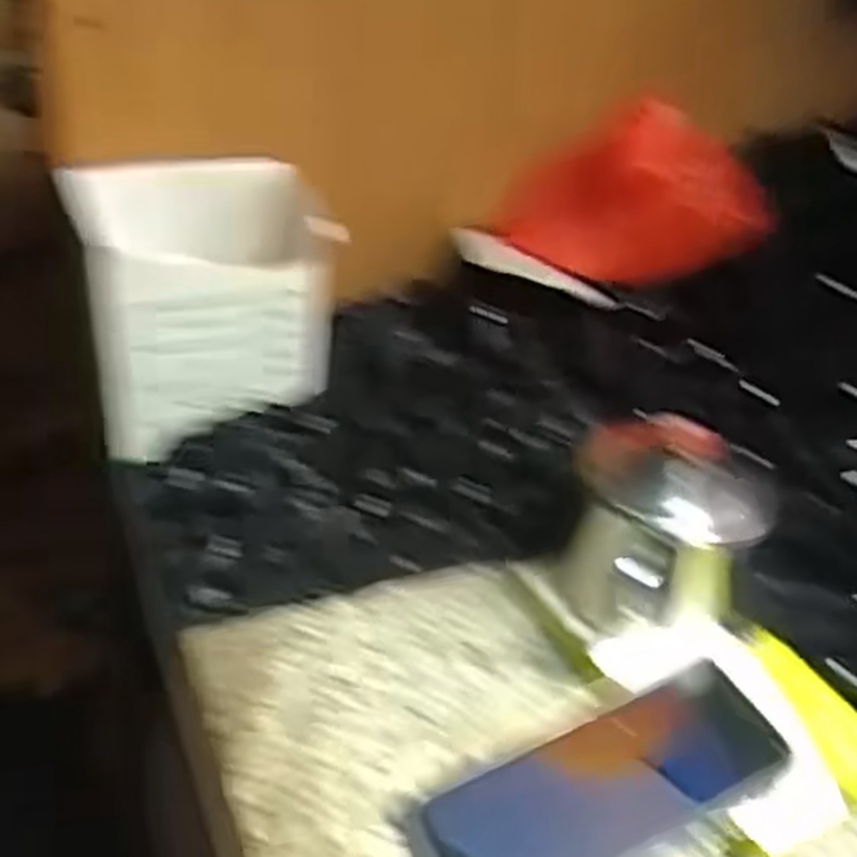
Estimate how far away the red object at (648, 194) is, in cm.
60.3
